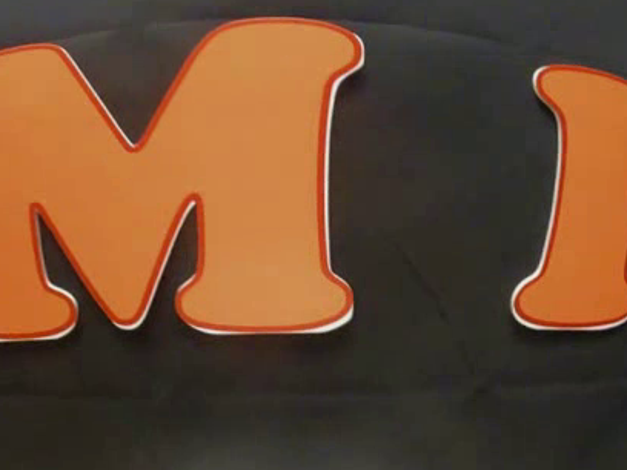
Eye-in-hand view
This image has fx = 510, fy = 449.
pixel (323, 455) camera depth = 46.1 cm
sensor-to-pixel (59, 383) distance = 41.9 cm
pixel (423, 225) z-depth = 43.6 cm
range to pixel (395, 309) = 44.3 cm
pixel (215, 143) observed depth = 39.9 cm
